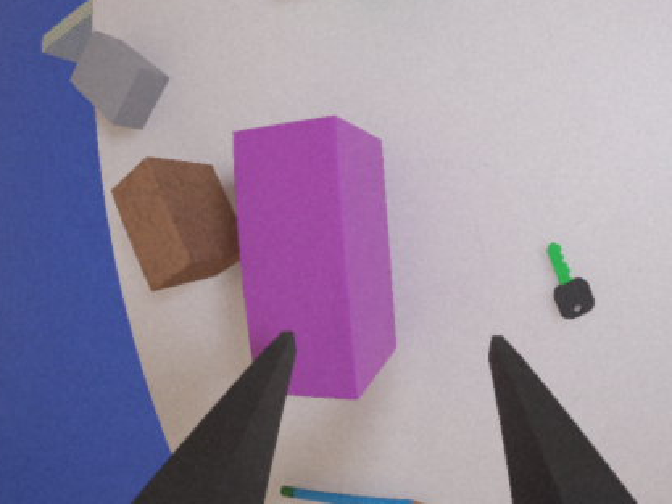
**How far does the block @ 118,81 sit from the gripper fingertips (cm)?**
My estimate: 24.3 centimetres.

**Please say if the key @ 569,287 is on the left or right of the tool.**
right

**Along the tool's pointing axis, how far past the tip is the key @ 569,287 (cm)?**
It's 7.2 centimetres.

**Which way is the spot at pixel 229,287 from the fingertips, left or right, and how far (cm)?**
For the spot at pixel 229,287: 10.0 centimetres to the left.

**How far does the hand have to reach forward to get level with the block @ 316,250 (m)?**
0.039 metres forward.

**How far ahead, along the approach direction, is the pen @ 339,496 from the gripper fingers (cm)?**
4.9 centimetres along the approach axis.

